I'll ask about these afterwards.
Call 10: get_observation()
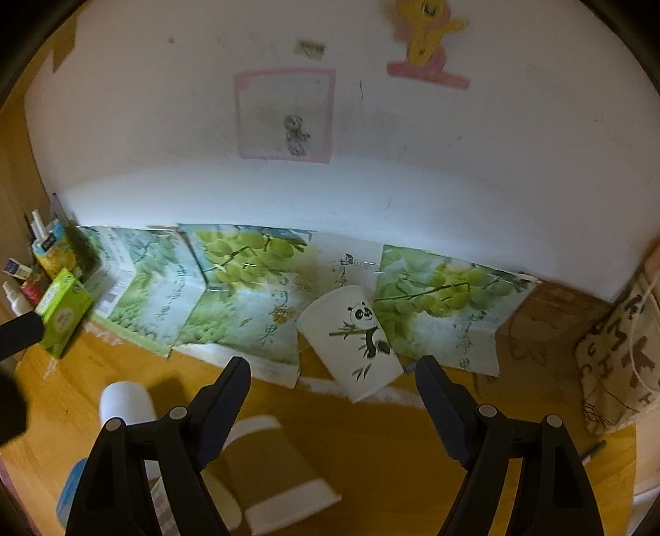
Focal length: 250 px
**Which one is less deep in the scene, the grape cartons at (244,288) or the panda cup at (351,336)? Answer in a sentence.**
I'd say the panda cup.

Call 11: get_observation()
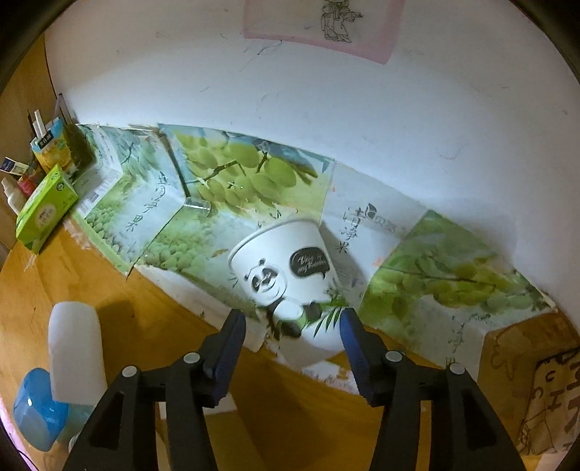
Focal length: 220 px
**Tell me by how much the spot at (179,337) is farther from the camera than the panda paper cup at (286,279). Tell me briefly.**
3.6 centimeters, approximately.

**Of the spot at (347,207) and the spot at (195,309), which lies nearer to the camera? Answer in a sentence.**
I'd say the spot at (347,207).

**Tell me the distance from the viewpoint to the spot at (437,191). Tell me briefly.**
9.6 centimeters.

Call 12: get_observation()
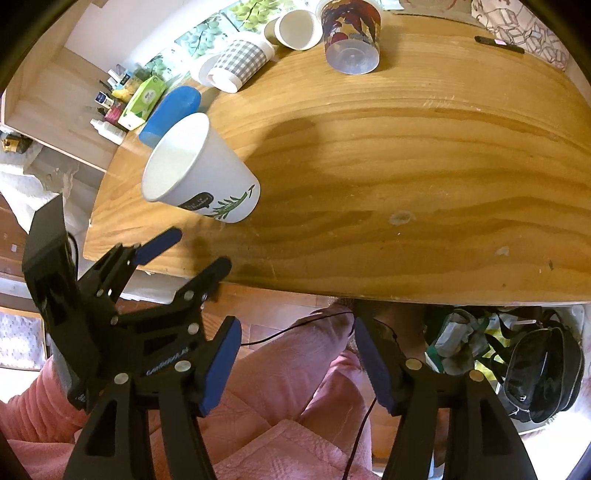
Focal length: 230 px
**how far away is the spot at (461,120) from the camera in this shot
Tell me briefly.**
Depth: 13.4 centimeters.

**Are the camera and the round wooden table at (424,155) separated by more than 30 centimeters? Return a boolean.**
False

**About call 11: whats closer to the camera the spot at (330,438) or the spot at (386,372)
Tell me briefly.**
Going with the spot at (386,372).

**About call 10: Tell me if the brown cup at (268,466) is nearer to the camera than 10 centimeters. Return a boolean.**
False

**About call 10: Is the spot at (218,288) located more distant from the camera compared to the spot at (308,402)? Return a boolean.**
True

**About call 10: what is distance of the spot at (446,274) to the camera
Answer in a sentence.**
It's 20.7 centimeters away.

